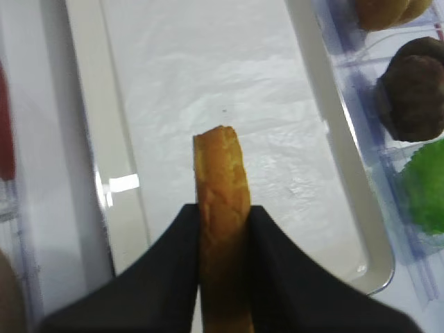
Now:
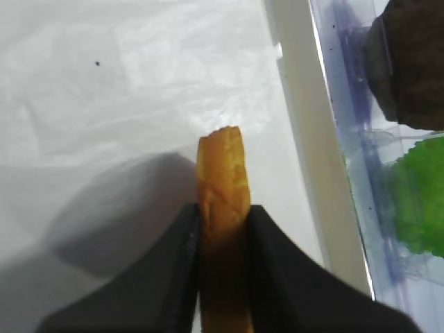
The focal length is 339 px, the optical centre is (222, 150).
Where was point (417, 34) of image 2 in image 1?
[400, 86]
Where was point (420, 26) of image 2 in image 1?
[401, 82]
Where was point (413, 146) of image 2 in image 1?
[413, 154]
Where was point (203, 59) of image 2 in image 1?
[274, 106]
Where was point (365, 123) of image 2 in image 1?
[381, 145]
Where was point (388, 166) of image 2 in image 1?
[400, 171]
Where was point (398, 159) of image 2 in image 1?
[405, 165]
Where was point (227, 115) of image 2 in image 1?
[289, 136]
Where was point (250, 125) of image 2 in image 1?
[303, 142]
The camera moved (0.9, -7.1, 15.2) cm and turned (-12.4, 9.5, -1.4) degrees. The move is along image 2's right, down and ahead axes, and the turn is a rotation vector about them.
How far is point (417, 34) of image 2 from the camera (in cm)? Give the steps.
Match in image 1: (400, 86)
Lens distortion: small
With the camera's turn undone = (400, 86) rotated by (12.4, -9.5, 1.4) degrees = (344, 17)
Shift in x = 344 - 417 = -73 px
Pixels from centre = 344 - 222 = 122 px
Depth = (focal length · move right - pixels from centre · move ahead) / shift = (339 · 0.9 - 122 · 15.2) / (-73) = (305.1 - 1854.4) / (-73) = -1549.3 / (-73) = 21.2 cm
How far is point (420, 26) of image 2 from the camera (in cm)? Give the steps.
Match in image 1: (401, 82)
Lens distortion: small
With the camera's turn undone = (401, 82) rotated by (12.4, -9.5, 1.4) degrees = (346, 13)
Shift in x = 346 - 420 = -74 px
Pixels from centre = 346 - 222 = 124 px
Depth = (focal length · move right - pixels from centre · move ahead) / shift = (339 · 0.9 - 124 · 15.2) / (-74) = (305.1 - 1884.8) / (-74) = -1579.7 / (-74) = 21.3 cm
